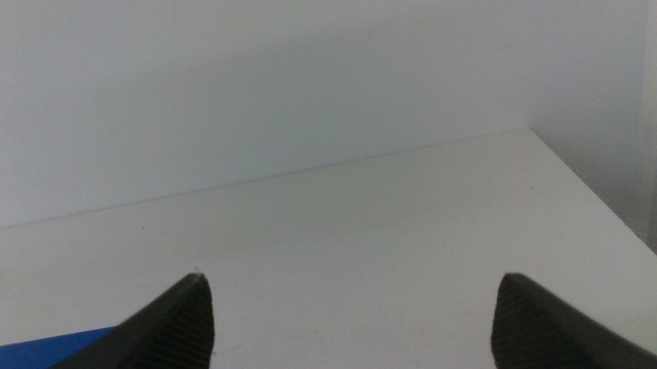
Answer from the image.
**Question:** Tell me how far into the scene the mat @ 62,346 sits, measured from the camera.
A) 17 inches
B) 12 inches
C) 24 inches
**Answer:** A

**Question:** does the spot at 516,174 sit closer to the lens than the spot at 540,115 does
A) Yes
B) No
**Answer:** A

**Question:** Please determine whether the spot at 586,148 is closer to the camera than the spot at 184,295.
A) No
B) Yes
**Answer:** A

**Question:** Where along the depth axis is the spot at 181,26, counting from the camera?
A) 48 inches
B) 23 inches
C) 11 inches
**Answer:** B

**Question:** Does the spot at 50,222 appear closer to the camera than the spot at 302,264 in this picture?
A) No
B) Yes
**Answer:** A

